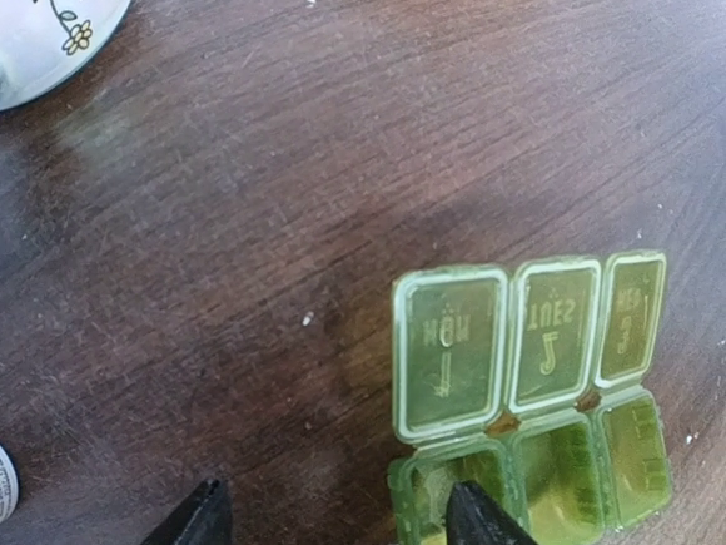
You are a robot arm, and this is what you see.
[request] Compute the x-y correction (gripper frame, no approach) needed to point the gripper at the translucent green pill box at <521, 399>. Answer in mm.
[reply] right: 44 millimeters, up: 22 millimeters
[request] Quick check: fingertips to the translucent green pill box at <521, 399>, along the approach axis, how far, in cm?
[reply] 1.2 centimeters
